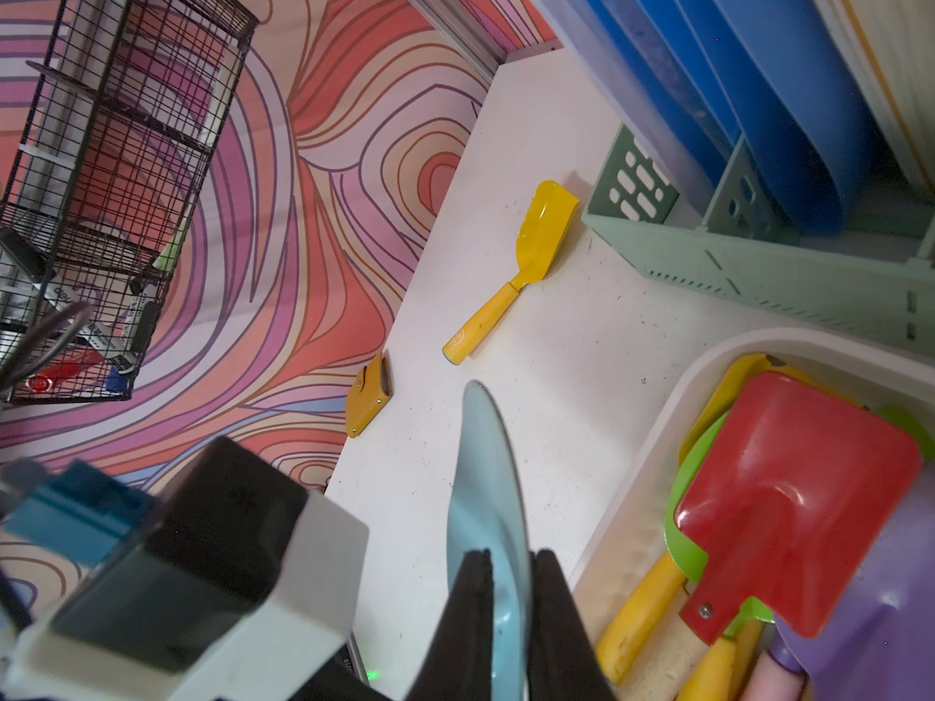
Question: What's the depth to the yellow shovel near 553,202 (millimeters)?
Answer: 377 mm

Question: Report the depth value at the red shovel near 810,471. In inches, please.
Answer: 6.7 in

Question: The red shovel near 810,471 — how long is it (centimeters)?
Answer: 11.8 cm

